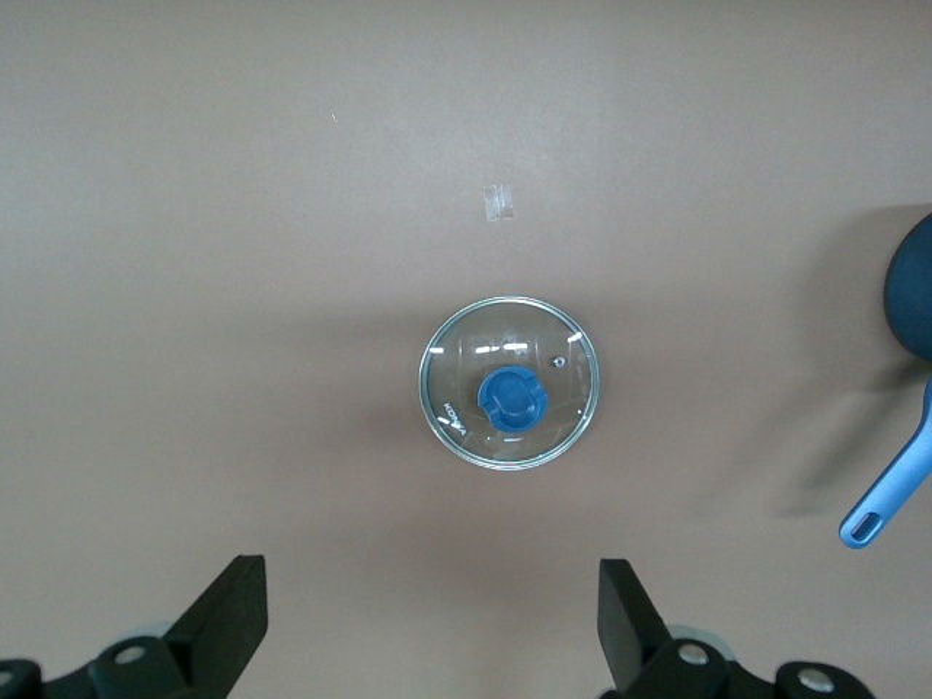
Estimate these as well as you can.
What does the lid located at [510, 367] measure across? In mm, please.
Somewhere near 170mm.

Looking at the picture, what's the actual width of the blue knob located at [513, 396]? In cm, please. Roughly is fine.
roughly 5cm

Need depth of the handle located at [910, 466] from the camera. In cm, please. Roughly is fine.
Close to 47cm.

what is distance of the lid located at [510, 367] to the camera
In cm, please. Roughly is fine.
It's roughly 54cm from the lens.

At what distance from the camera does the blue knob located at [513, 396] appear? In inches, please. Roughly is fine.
Its depth is about 19in.

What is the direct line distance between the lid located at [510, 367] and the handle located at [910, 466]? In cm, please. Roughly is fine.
About 35cm, straight-line.

